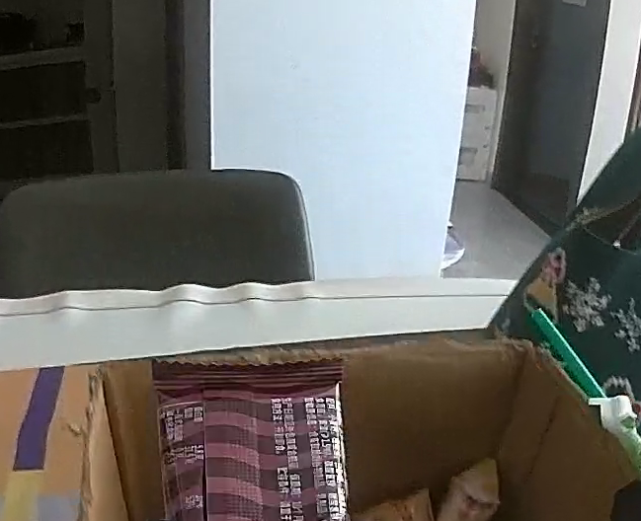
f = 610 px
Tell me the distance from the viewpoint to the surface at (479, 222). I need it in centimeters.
310 cm
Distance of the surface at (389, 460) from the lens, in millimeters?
331 mm
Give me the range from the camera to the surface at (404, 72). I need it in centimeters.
138 cm
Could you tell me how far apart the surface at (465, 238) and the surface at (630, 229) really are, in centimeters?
252 cm
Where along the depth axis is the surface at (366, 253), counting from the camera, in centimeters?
157 cm
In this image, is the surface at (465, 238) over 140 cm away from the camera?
yes
